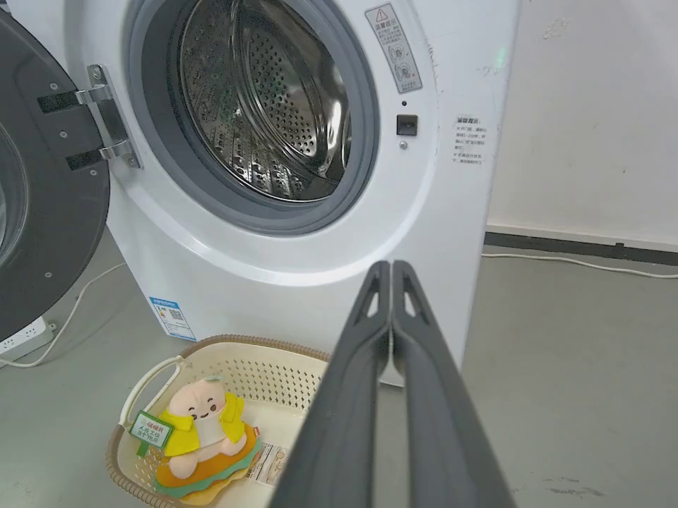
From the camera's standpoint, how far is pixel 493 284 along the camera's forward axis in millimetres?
849

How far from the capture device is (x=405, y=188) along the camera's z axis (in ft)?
1.340

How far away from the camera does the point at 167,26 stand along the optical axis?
0.439 metres

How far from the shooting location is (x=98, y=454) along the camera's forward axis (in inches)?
24.27

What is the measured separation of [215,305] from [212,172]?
0.235 m

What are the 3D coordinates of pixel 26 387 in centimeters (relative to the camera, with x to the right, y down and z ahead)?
(-64.0, 27.5, 75.9)

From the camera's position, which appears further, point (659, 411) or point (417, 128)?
point (659, 411)

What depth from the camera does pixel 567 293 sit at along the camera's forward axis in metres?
0.788

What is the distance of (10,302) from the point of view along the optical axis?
49.2 centimetres

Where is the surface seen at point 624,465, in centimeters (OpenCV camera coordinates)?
(44.3, 33.3, 47.7)

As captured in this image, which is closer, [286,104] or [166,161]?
[166,161]

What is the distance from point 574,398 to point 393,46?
648mm

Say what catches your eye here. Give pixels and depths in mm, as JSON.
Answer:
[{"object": "door", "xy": [38, 204], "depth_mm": 467}]

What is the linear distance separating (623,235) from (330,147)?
0.783 meters

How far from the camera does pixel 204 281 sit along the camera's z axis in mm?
623

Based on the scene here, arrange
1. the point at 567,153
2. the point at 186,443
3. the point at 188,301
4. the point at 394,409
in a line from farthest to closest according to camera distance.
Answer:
the point at 567,153 → the point at 188,301 → the point at 394,409 → the point at 186,443

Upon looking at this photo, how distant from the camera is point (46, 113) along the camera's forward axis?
0.446 m

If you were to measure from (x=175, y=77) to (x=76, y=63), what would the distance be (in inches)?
4.57
